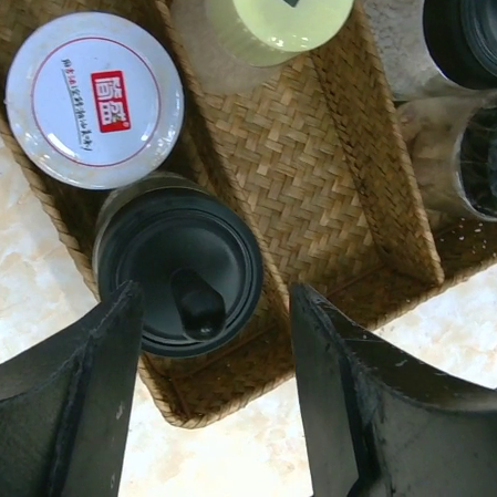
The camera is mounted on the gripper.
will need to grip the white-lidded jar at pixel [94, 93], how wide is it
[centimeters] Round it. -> Around 6 centimeters across.
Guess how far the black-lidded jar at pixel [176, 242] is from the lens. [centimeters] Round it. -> The camera is 17 centimeters from the black-lidded jar at pixel [176, 242].
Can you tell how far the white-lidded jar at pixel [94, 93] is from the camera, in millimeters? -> The depth is 167 millimeters.
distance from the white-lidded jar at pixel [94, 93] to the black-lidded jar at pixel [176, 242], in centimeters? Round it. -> I'd say 6 centimeters.
